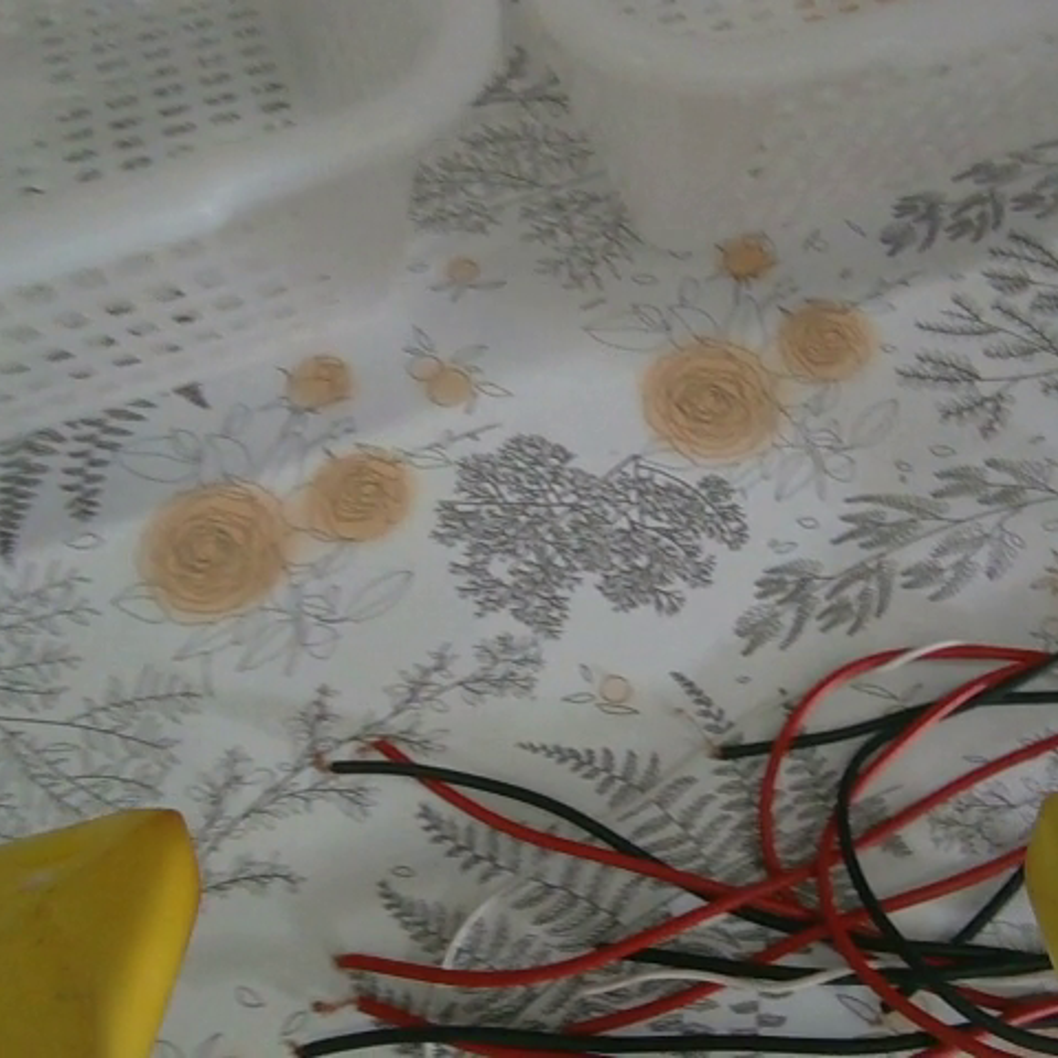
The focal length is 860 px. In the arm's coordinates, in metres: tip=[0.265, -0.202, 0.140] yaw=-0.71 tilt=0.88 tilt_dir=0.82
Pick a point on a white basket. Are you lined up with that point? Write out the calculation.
White basket: at (137, 192)
Where the gripper would land if it went straight down: (589, 886)
Gap right in the picture ≈ -0.078 m
Gap up in the picture ≈ 0.107 m
Picture right, in the arm's axes = (cos(yaw), sin(yaw)) = (cos(-0.71), sin(-0.71)) = (0.758, -0.652)
Picture up, in the arm's axes = (-sin(yaw), cos(yaw)) = (0.652, 0.758)
Move = gap right × picture right + gap up × picture up = -0.078 × (0.758, -0.652) + 0.107 × (0.652, 0.758) = (0.011, 0.132) m
Goal = tip + move = (0.265, -0.202) + (0.011, 0.132) = (0.276, -0.070) m
Length of the move = √(0.011² + 0.132²) = 0.132 m
Lined up (within 0.02 m)? 0.132 ≥ 0.02, so no
